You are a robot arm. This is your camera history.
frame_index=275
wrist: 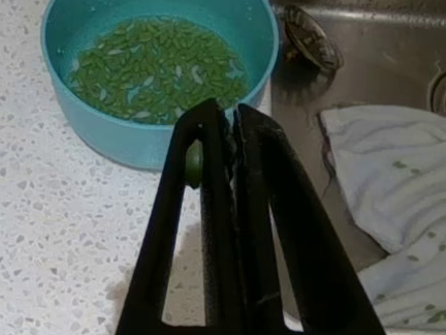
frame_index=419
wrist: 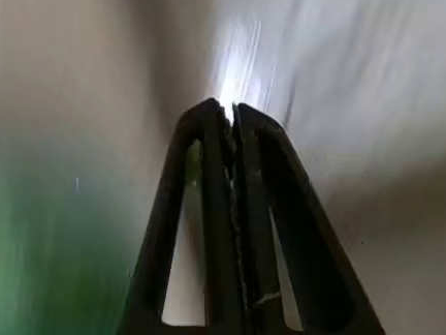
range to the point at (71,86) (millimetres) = 264
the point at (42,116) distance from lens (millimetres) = 266
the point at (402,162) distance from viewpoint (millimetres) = 305
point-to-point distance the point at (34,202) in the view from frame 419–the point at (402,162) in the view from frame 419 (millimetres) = 163
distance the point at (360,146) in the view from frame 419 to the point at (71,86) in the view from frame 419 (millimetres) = 129
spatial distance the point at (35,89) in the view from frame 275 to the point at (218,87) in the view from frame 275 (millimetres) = 96
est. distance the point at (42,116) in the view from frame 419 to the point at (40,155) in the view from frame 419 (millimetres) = 17
